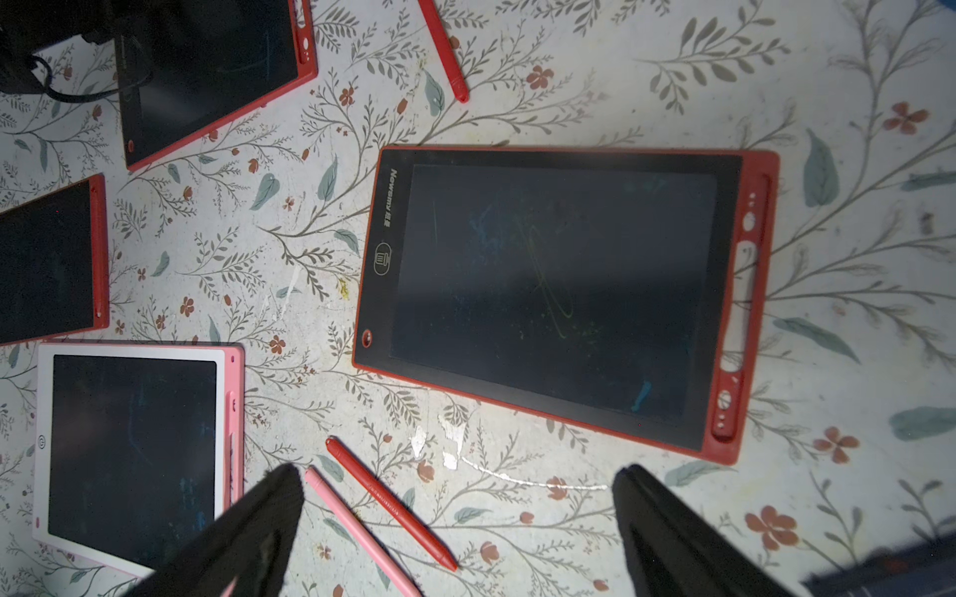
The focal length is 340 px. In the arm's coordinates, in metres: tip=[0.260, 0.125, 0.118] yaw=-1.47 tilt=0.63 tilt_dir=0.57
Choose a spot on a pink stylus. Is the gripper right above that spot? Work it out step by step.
Pink stylus: pixel (356, 528)
Where the gripper would land: (521, 403)
Offset right in the picture ≈ -0.111 m
Offset up in the picture ≈ -0.086 m
Picture right, in the arm's axes = (cos(yaw), sin(yaw)) = (cos(-1.47), sin(-1.47)) = (0.101, -0.995)
Picture up, in the arm's axes = (-sin(yaw), cos(yaw)) = (0.995, 0.101)
Move = offset right × picture right + offset up × picture up = -0.111 × (0.101, -0.995) + (-0.086) × (0.995, 0.101) = (-0.097, 0.102) m
Target = tip + move = (0.260, 0.125) + (-0.097, 0.102) = (0.163, 0.227) m
Length of the move = √((-0.097)² + 0.102²) = 0.141 m
Lined up (within 0.02 m)? 0.141 ≥ 0.02, so no
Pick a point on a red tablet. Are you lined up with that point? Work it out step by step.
Red tablet: pixel (553, 289)
Where the gripper would land: (521, 403)
Offset right in the picture ≈ 0.019 m
Offset up in the picture ≈ 0.061 m
Picture right, in the arm's axes = (cos(yaw), sin(yaw)) = (cos(-1.47), sin(-1.47)) = (0.101, -0.995)
Picture up, in the arm's axes = (-sin(yaw), cos(yaw)) = (0.995, 0.101)
Move = offset right × picture right + offset up × picture up = 0.019 × (0.101, -0.995) + 0.061 × (0.995, 0.101) = (0.063, -0.013) m
Target = tip + move = (0.260, 0.125) + (0.063, -0.013) = (0.323, 0.112) m
Length of the move = √(0.063² + (-0.013)²) = 0.064 m
Lined up (within 0.02 m)? 0.064 ≥ 0.02, so no
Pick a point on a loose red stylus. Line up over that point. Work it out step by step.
Loose red stylus: pixel (391, 504)
Where the gripper would land: (521, 403)
Offset right in the picture ≈ -0.085 m
Offset up in the picture ≈ -0.067 m
Picture right, in the arm's axes = (cos(yaw), sin(yaw)) = (cos(-1.47), sin(-1.47)) = (0.101, -0.995)
Picture up, in the arm's axes = (-sin(yaw), cos(yaw)) = (0.995, 0.101)
Move = offset right × picture right + offset up × picture up = -0.085 × (0.101, -0.995) + (-0.067) × (0.995, 0.101) = (-0.075, 0.078) m
Target = tip + move = (0.260, 0.125) + (-0.075, 0.078) = (0.185, 0.203) m
Length of the move = √((-0.075)² + 0.078²) = 0.108 m
Lined up to begin with (within 0.02 m)? 0.108 ≥ 0.02, so no
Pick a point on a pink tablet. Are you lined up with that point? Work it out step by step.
Pink tablet: pixel (130, 454)
Where the gripper would land: (521, 403)
Offset right in the picture ≈ -0.347 m
Offset up in the picture ≈ -0.068 m
Picture right, in the arm's axes = (cos(yaw), sin(yaw)) = (cos(-1.47), sin(-1.47)) = (0.101, -0.995)
Picture up, in the arm's axes = (-sin(yaw), cos(yaw)) = (0.995, 0.101)
Move = offset right × picture right + offset up × picture up = -0.347 × (0.101, -0.995) + (-0.068) × (0.995, 0.101) = (-0.103, 0.338) m
Target = tip + move = (0.260, 0.125) + (-0.103, 0.338) = (0.157, 0.463) m
Length of the move = √((-0.103)² + 0.338²) = 0.353 m
Lined up (within 0.02 m)? 0.353 ≥ 0.02, so no
